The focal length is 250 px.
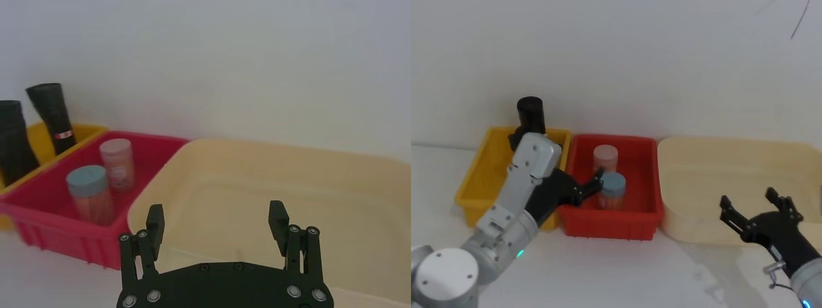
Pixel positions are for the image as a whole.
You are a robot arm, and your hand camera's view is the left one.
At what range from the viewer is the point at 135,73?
45.0 cm

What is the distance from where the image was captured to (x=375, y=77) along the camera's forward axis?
1.075ft

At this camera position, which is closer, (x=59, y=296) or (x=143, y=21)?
(x=59, y=296)

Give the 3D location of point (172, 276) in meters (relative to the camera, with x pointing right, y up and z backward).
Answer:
(-0.015, -0.052, -0.107)

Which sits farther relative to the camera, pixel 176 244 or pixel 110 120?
pixel 110 120

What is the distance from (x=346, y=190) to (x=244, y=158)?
166 millimetres

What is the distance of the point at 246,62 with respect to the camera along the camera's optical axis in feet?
1.241

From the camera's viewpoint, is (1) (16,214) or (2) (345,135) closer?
(1) (16,214)

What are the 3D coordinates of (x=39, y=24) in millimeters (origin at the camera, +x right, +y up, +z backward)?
(-310, 242, -463)

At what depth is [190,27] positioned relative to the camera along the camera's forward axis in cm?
38.3

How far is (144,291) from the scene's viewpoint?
101mm

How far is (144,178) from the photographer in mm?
467

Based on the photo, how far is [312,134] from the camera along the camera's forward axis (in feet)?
1.281

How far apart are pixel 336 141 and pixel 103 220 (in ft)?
1.187

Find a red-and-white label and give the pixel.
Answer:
(63, 135)

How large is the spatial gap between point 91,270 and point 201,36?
14.05 inches

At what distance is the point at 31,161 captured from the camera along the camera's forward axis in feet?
1.312

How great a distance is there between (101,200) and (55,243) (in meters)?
0.072
